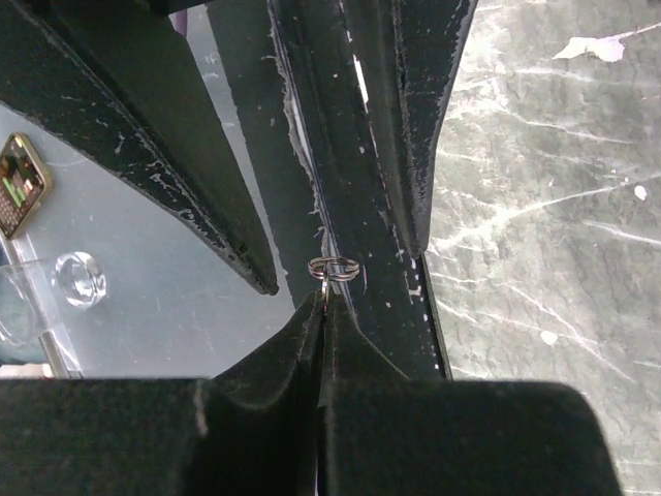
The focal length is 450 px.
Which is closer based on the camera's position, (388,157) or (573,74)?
(388,157)

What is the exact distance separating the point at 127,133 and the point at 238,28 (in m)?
0.30

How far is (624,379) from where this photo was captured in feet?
0.91

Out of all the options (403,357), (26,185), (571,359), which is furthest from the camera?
(26,185)

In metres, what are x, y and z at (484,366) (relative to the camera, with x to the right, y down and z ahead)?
(0.112, 0.086, 0.321)

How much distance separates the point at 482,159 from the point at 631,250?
0.332ft

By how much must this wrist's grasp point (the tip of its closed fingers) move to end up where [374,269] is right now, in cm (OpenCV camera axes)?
(3.5, -0.2, 19.2)

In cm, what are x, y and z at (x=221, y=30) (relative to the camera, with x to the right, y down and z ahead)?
(-8.3, -16.5, 34.0)

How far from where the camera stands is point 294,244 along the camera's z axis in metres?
0.36

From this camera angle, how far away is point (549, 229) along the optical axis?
0.27 metres

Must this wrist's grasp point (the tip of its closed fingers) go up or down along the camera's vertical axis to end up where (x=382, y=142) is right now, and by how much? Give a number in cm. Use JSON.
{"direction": "up", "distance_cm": 4.0}

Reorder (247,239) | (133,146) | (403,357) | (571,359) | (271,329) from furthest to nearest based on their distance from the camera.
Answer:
(271,329)
(403,357)
(571,359)
(247,239)
(133,146)

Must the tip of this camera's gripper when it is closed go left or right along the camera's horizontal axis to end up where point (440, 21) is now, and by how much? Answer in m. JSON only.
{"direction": "right", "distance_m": 0.019}

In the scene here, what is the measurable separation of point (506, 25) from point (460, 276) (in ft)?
0.52

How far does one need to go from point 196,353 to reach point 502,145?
1.192ft

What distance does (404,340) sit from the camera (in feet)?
1.14

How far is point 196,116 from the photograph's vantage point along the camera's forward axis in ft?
0.31

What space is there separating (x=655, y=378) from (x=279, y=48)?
0.33 m

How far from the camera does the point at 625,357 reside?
10.73 inches

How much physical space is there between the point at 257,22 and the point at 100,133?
0.943 ft

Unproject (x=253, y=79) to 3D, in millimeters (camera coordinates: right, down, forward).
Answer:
(-58, -128, 340)

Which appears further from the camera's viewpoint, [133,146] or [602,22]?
[602,22]

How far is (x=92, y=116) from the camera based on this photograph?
71mm

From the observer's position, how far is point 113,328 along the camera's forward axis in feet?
1.77

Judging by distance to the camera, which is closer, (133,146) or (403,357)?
(133,146)

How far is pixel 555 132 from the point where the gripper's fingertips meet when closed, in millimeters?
190

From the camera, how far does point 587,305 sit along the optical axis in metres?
0.28
